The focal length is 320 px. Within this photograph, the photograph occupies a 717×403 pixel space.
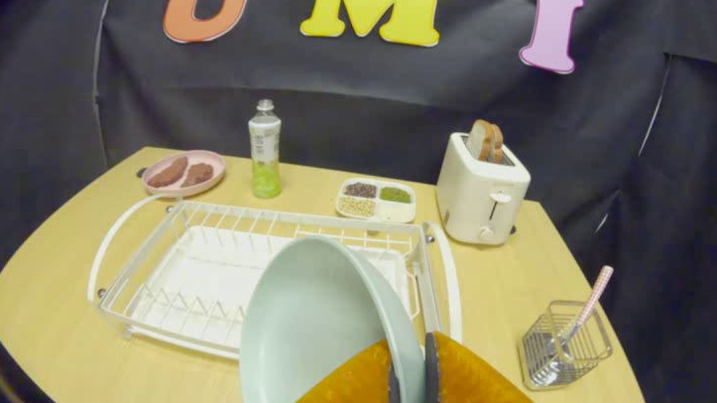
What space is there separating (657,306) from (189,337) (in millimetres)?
973

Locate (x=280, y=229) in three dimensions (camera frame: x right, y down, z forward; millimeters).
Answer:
(-134, 53, 528)

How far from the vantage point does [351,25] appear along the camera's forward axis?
0.674m

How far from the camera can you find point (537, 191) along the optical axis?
2.767ft

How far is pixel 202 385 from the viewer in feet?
0.851

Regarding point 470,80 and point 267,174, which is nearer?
point 267,174

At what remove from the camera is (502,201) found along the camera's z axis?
49.0 cm

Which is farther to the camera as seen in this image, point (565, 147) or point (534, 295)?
point (565, 147)

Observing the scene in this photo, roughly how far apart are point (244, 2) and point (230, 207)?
2.064 feet

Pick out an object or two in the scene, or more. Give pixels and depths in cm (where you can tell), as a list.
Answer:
- light wooden desk (101, 384)
- white wire dish rack (190, 269)
- green label (265, 150): 57.9 cm
- pink checked handle (590, 306): 26.9 cm

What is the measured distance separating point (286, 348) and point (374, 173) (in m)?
0.692

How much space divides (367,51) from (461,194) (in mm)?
478

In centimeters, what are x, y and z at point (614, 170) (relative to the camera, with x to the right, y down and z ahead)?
(77.2, -12.3, 74.4)

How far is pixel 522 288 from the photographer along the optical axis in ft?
1.500

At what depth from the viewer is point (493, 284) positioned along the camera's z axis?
0.467 meters

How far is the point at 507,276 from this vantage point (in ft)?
1.589

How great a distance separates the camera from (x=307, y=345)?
8.26 inches

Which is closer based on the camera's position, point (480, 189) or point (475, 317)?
point (475, 317)
